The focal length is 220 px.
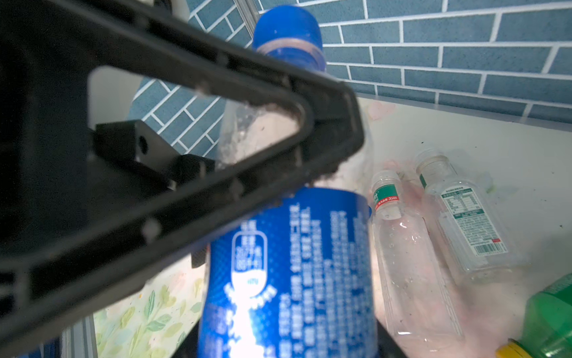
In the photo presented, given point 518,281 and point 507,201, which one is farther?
point 507,201

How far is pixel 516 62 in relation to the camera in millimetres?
315

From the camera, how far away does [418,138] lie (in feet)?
1.271

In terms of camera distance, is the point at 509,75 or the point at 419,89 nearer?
the point at 509,75

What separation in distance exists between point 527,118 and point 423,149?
155 millimetres

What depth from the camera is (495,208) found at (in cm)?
28.7

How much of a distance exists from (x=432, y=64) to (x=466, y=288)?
333 millimetres

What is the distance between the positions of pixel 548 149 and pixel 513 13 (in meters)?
0.169

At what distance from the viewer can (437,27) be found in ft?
1.139

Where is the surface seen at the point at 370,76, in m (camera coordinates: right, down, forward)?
(0.184, -0.208, 0.495)

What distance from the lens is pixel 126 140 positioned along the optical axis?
0.092 meters

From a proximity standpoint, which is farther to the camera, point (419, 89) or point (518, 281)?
point (419, 89)

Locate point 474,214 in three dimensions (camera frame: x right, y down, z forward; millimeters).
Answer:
(199, 35, 238)

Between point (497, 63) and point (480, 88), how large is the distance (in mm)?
43

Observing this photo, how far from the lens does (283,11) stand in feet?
0.309

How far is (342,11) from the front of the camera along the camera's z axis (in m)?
0.427

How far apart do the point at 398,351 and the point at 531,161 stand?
0.386 metres

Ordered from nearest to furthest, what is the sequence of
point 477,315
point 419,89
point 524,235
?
point 477,315
point 524,235
point 419,89

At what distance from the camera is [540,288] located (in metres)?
0.231

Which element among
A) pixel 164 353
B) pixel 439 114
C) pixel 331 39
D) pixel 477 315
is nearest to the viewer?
pixel 477 315

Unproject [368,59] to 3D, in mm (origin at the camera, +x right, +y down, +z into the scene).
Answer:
(169, -229, 466)

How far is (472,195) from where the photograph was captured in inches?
9.83

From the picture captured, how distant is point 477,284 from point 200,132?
0.615 metres
